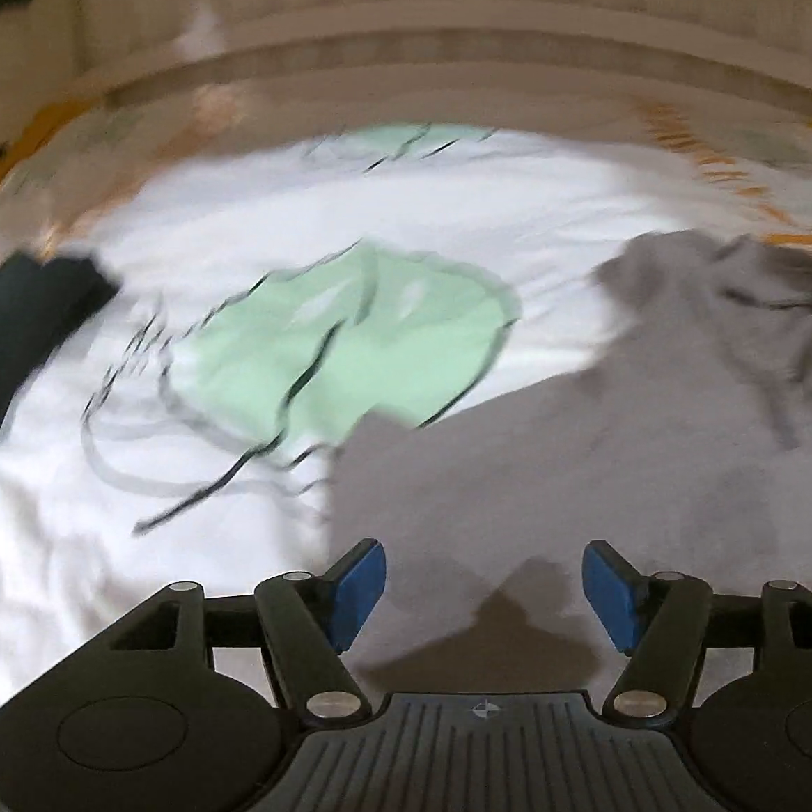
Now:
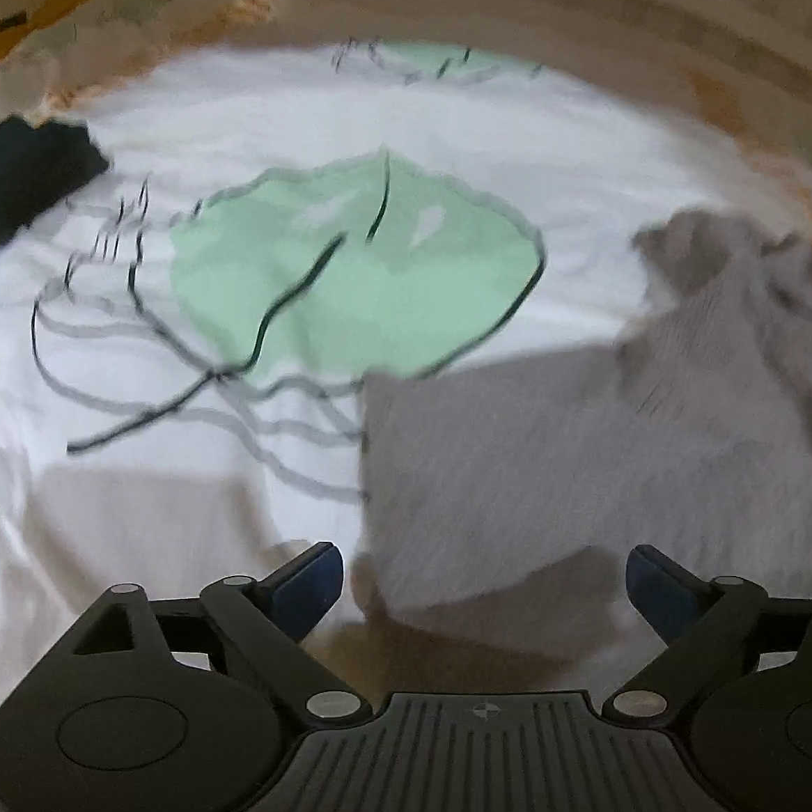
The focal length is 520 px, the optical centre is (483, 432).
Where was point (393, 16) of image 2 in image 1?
[351, 102]
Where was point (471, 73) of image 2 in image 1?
[432, 148]
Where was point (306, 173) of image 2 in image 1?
[300, 270]
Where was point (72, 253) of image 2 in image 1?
[108, 368]
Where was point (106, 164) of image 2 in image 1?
[116, 287]
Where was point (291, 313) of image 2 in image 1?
[306, 393]
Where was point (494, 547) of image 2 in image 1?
[492, 552]
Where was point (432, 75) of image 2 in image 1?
[396, 157]
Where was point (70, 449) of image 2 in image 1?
[138, 528]
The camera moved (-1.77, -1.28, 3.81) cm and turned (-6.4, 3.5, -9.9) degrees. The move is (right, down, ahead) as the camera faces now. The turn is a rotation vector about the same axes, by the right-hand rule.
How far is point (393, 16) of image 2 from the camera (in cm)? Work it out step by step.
In image 1: (351, 102)
Lens distortion: too large to triangulate
Depth by eye ≈ 61.8 cm
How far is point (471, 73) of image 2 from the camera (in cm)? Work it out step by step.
In image 1: (432, 148)
Lens distortion: too large to triangulate
Depth by eye ≈ 46.2 cm
